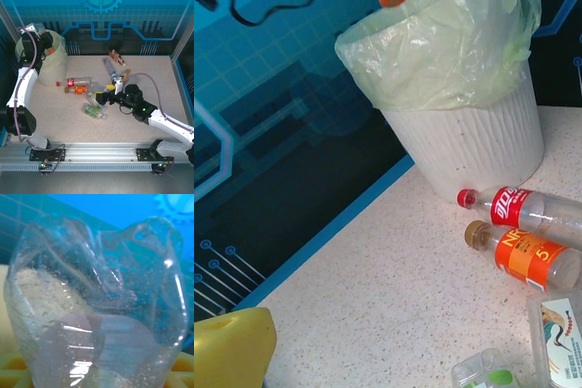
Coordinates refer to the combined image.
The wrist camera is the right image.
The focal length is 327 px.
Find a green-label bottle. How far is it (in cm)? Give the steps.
Position in the image: (490, 382)
Endpoints: (450, 373), (513, 373)
Size in pixels = 513 - 450 = 63 px
True size ≈ 5.6 cm
Depth = focal length * true size / size in pixels = 327 * 5.6 / 63 = 29.1 cm
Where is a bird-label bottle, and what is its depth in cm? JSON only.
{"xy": [569, 341], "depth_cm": 27.3}
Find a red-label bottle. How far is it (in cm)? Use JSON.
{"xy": [528, 208], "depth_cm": 41.0}
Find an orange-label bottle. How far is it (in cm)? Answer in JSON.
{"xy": [528, 253], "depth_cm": 35.5}
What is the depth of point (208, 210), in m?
0.588
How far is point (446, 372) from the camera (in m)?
0.360
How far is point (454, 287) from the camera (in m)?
0.440
